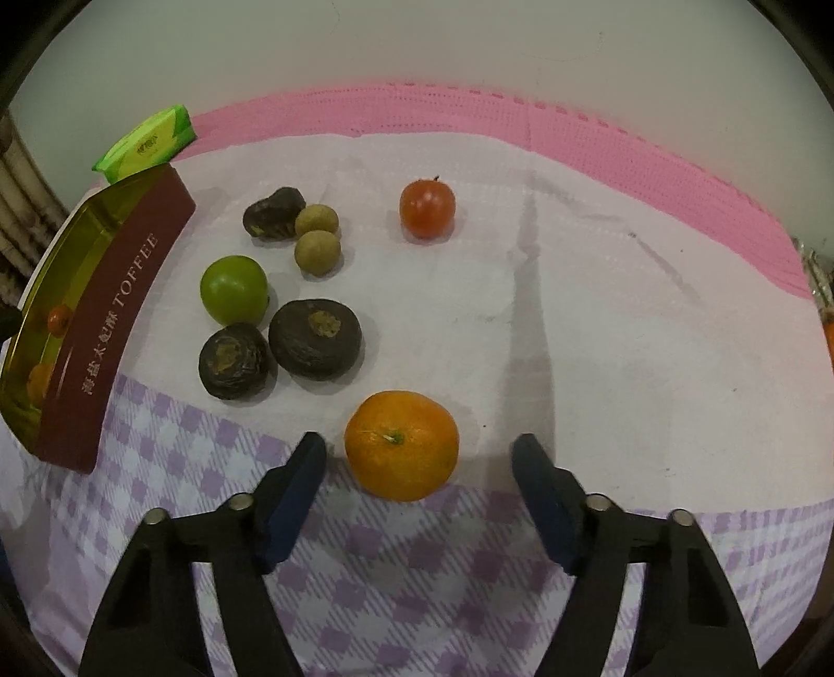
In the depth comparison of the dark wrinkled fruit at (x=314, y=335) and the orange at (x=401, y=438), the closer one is the orange.
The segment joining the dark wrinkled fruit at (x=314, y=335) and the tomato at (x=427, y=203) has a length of 92 millimetres.
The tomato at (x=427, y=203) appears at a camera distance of 157 millimetres.
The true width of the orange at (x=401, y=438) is 40 millimetres.
